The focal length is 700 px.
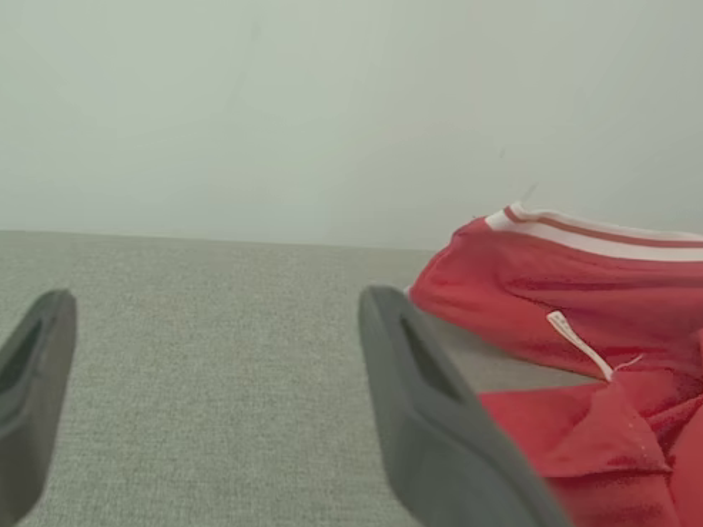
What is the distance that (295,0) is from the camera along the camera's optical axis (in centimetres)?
59.7

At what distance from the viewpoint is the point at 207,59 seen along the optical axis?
60.3 cm

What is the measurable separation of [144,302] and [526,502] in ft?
1.12

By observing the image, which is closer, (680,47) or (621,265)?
(621,265)

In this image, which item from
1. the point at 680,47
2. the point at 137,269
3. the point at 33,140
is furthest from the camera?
the point at 680,47

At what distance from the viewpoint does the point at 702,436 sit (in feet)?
0.89

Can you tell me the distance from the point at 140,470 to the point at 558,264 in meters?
0.22

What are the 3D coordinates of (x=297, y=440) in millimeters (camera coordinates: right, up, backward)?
(-24, -77, -299)

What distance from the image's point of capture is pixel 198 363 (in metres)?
0.34

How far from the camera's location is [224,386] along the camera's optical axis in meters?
0.33

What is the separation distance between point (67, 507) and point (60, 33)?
0.46 metres

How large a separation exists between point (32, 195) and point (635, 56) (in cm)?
55.8

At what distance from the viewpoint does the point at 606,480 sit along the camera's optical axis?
24.3 centimetres

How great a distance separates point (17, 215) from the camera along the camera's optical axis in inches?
24.64

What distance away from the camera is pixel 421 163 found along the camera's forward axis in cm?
67.3

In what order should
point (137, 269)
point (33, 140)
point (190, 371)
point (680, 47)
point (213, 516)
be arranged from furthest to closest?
point (680, 47), point (33, 140), point (137, 269), point (190, 371), point (213, 516)

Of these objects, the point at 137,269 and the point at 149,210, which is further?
the point at 149,210

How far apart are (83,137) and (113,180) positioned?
48 millimetres

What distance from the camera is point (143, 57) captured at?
0.59 metres

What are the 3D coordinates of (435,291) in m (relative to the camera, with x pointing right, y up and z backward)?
(0.040, -0.014, -0.365)

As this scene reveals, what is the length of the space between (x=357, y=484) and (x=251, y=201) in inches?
16.48

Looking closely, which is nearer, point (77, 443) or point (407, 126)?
point (77, 443)

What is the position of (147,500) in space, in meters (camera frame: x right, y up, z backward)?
(-0.079, -0.093, -0.259)
